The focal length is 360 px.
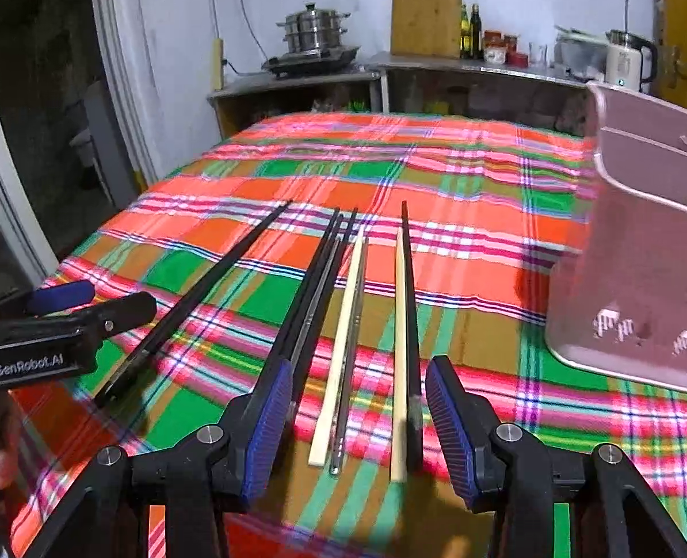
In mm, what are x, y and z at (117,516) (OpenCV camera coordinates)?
(-46, 47, 48)

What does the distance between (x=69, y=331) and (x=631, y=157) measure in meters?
0.273

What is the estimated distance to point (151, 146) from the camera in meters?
1.158

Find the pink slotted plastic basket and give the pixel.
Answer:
[670,265]

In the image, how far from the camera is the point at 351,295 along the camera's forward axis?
0.762 feet

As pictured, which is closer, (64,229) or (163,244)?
(163,244)

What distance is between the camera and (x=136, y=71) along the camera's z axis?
0.961 m

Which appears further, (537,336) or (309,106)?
(309,106)

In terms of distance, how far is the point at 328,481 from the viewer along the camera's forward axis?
143mm

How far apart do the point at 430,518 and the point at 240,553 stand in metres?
0.084

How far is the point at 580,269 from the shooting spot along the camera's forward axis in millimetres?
149

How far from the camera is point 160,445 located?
16.2 cm

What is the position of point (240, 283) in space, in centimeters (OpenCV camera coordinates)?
(-7.7, 0.4, 25.9)

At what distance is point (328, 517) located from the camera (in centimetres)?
12.9

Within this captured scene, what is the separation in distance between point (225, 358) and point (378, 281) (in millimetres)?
114

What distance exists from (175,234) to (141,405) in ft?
0.616

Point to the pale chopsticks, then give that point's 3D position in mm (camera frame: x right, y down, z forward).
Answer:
(342, 351), at (-1, 41, 199)

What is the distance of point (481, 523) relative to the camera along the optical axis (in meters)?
0.116
